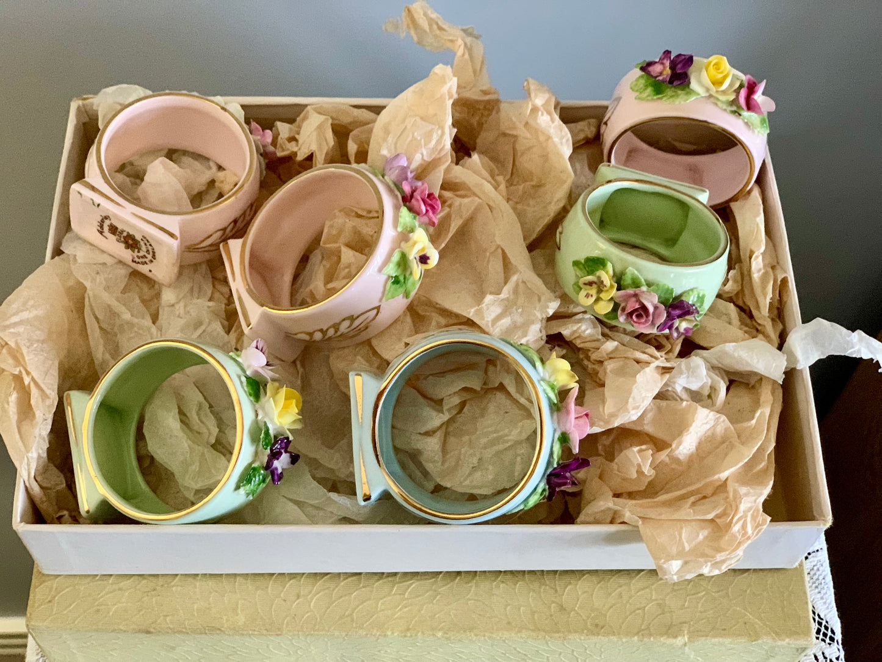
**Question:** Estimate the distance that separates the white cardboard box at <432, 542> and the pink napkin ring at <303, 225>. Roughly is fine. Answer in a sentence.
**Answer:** Measured point to point, the white cardboard box at <432, 542> and the pink napkin ring at <303, 225> are 4 in apart.

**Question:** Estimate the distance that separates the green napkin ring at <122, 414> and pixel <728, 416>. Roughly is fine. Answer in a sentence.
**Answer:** Measured point to point, the green napkin ring at <122, 414> and pixel <728, 416> are 7 in apart.

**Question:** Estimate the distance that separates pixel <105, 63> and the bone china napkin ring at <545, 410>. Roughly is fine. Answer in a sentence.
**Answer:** Measured point to point, pixel <105, 63> and the bone china napkin ring at <545, 410> are 8 in apart.

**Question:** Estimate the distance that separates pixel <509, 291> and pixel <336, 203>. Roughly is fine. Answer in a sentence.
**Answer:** Measured point to point, pixel <509, 291> and pixel <336, 203> are 2 in apart.

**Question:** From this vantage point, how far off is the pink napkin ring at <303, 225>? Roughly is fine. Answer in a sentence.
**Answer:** From where the picture was taken, the pink napkin ring at <303, 225> is about 14 in away.

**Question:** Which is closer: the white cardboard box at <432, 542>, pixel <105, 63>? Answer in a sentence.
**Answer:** Of the white cardboard box at <432, 542> and pixel <105, 63>, the camera is closer to the white cardboard box at <432, 542>.

